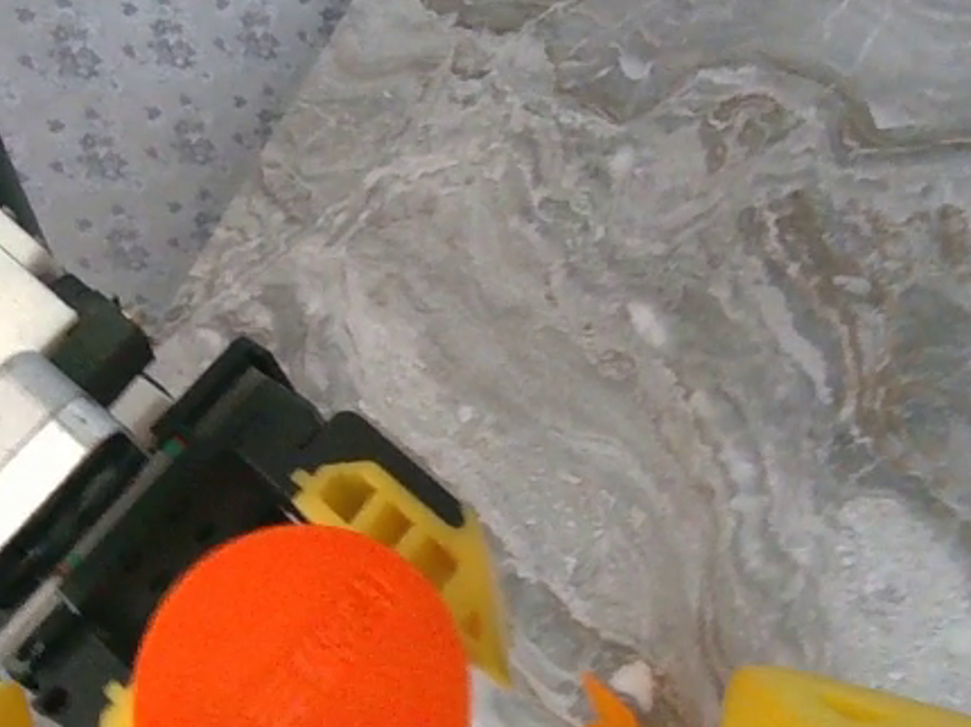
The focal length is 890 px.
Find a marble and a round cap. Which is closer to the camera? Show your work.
Marble: at (683, 233), depth ~ 46.6 cm
Round cap: at (301, 673), depth ~ 12.7 cm
Compare the depths: 12.7 < 46.6
Closer to the camera: round cap
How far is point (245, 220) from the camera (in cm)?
75.4
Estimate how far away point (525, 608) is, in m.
0.437
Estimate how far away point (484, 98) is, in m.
0.614
